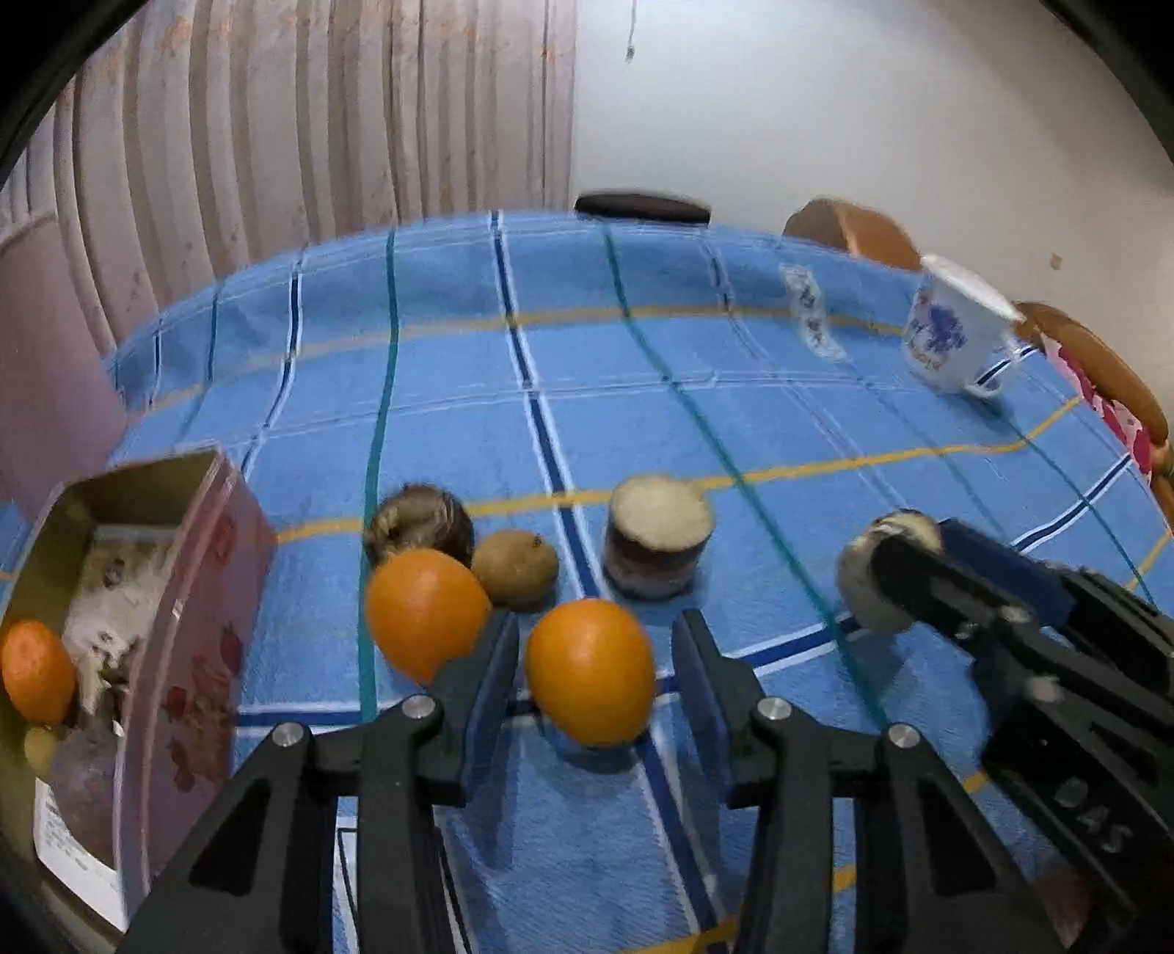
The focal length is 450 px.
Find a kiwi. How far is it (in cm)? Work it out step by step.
Location: (515, 564)
Edge pixels: (496, 532), (539, 601)
Apparent size = √((539 - 496)² + (601 - 532)²) = 81 px
True size ≈ 2.5 cm
Depth = focal length × true size / apparent size = 450 × 2.5 / 81 = 13.9 cm
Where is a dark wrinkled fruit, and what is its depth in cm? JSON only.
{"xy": [422, 514], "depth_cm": 14.2}
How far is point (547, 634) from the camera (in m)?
0.110
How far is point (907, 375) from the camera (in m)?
0.291
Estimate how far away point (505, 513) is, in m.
0.170
